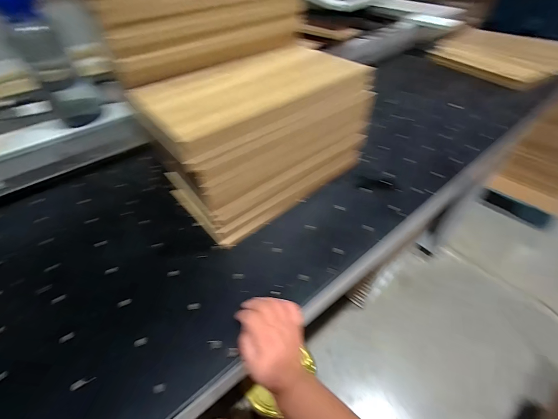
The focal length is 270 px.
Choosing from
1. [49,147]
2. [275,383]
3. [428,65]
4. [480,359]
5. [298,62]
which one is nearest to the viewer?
[275,383]

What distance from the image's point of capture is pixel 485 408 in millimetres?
1021

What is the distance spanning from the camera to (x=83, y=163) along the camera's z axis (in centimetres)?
66.8

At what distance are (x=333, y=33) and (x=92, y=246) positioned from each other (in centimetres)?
92.9

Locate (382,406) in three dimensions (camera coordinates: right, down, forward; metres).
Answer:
(0.429, 0.817, 1.112)

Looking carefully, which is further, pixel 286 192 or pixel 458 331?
pixel 458 331

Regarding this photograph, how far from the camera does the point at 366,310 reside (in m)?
1.295

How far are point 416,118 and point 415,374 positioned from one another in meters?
1.053

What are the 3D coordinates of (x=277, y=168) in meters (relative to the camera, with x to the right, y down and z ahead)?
(-0.003, -0.072, 0.471)

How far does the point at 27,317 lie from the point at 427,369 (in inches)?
53.51

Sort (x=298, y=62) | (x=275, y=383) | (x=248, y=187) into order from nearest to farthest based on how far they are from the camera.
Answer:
(x=275, y=383) < (x=248, y=187) < (x=298, y=62)

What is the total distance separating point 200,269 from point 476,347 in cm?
129.3

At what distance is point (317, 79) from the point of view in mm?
476

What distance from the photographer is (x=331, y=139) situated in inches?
20.38

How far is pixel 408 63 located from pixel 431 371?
4.062 ft

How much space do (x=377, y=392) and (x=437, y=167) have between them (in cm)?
101.6

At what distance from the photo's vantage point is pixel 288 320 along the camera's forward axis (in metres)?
0.376

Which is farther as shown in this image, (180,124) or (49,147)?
(49,147)

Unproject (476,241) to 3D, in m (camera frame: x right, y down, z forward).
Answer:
(1.135, 0.182, 1.545)

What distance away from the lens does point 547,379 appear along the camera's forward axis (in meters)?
1.061

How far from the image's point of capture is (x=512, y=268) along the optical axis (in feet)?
4.864

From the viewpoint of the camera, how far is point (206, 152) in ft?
1.171

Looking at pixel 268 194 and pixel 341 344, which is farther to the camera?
pixel 341 344
